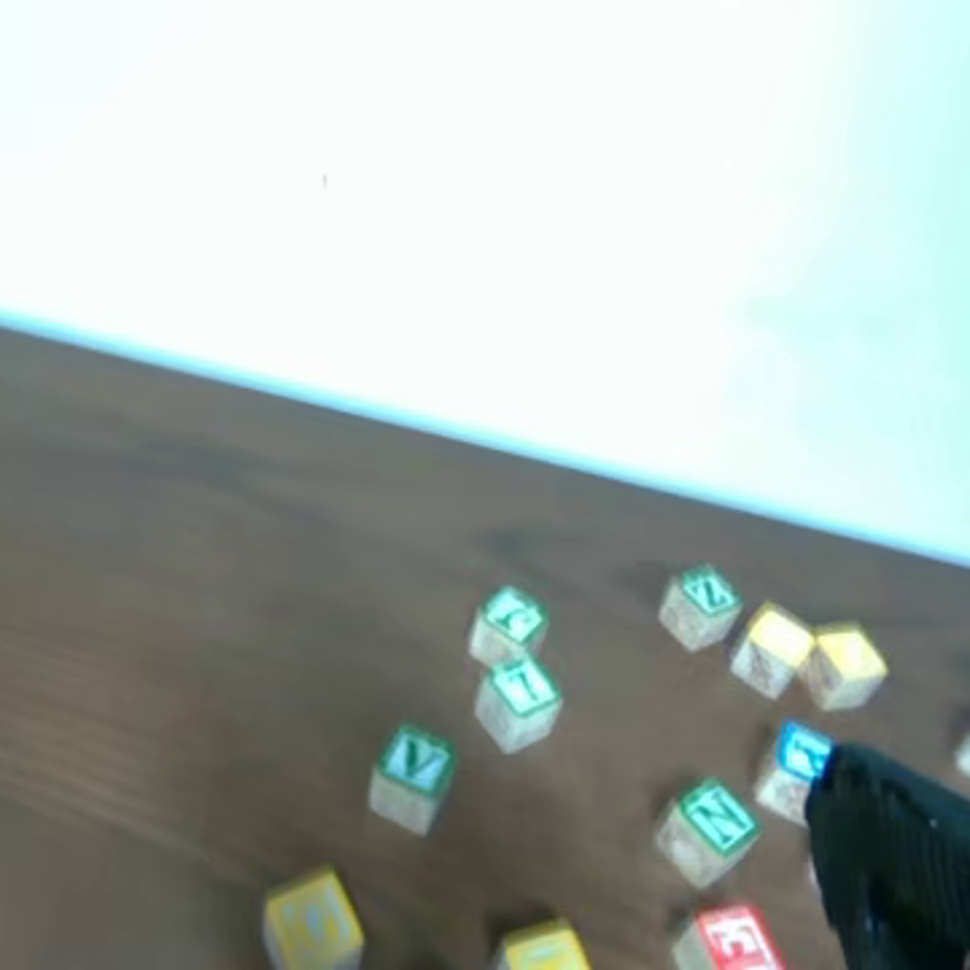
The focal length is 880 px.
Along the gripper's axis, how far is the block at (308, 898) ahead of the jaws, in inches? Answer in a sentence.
In the gripper's forward direction, the gap from the tips to the block at (308, 898) measures 6.6 inches.
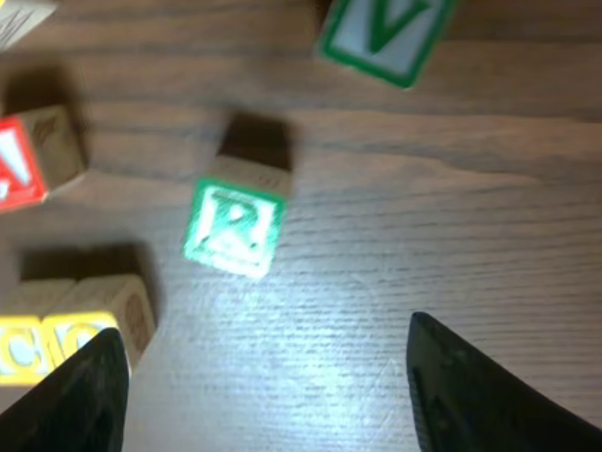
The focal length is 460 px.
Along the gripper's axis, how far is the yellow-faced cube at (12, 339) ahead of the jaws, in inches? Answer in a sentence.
In the gripper's forward direction, the gap from the tips to the yellow-faced cube at (12, 339) measures 2.6 inches.
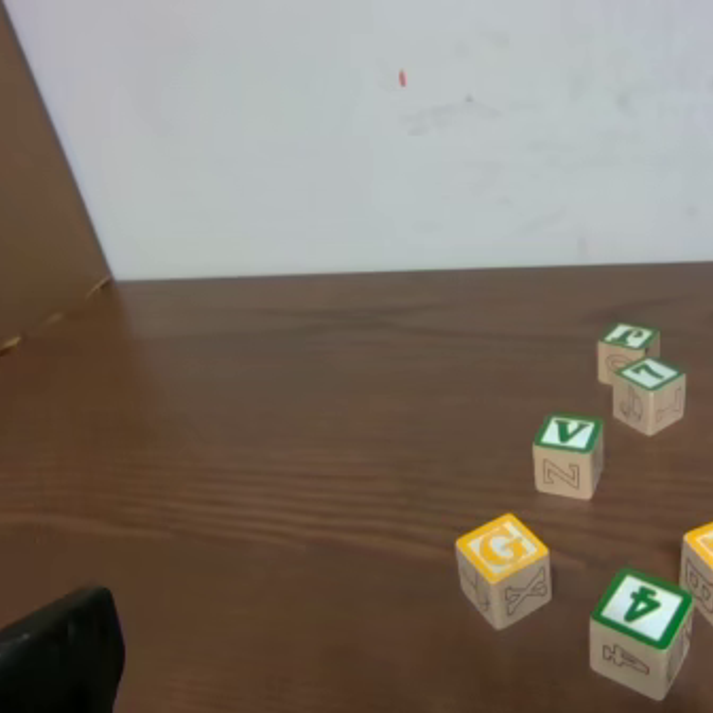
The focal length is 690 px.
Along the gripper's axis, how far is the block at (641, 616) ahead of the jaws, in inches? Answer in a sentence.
In the gripper's forward direction, the gap from the tips to the block at (641, 616) measures 4.7 inches.
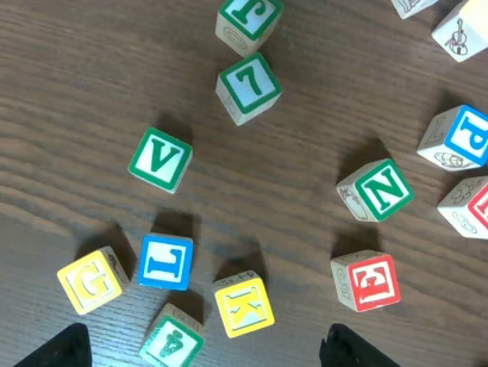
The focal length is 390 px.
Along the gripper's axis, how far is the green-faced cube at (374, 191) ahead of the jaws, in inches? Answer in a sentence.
In the gripper's forward direction, the gap from the tips to the green-faced cube at (374, 191) measures 5.8 inches.
